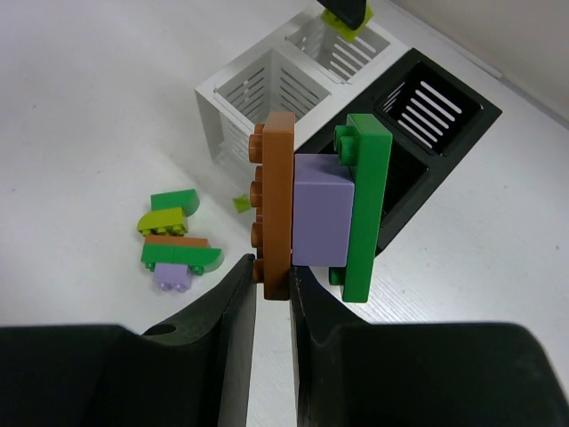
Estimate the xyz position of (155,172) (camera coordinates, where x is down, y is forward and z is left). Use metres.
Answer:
(-0.053, 0.421, 0.157)

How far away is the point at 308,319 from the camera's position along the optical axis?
0.080 meters

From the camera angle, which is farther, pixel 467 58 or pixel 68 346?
pixel 467 58

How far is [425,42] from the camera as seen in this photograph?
0.528 meters

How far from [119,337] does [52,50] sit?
591mm

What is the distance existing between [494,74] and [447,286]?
13.56 inches

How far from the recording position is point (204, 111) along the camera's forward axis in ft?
1.106

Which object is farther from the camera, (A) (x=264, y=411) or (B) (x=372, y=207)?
(A) (x=264, y=411)

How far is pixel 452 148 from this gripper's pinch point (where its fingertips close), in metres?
0.230

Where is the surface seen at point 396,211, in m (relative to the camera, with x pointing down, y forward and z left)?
(-0.004, 0.279, -0.088)

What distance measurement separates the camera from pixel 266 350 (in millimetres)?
356

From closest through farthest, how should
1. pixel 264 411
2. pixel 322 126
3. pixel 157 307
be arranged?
pixel 322 126, pixel 264 411, pixel 157 307

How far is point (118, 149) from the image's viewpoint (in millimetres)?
429

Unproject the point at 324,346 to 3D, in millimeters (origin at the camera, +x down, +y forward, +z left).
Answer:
(16, 43, -5)

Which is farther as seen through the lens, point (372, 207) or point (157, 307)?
point (157, 307)

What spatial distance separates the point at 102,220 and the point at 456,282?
40.6cm

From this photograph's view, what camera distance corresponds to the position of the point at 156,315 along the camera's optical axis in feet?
1.187

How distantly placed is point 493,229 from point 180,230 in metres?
0.367

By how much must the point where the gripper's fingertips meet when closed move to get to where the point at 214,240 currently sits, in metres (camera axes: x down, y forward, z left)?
(0.008, 0.246, 0.075)

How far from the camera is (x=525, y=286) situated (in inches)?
15.66

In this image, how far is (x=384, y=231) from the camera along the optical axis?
272 millimetres

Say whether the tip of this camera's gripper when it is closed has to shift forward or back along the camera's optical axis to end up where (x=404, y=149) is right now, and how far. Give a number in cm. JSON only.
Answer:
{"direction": "forward", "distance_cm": 15.1}

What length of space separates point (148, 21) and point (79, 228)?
321 mm

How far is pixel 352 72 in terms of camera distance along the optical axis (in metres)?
0.409

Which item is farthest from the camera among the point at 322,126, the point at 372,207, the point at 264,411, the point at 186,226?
the point at 186,226

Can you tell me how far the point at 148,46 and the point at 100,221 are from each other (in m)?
0.264

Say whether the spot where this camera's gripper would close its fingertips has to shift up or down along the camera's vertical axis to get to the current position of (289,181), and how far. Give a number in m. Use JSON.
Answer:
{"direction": "up", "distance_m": 0.030}
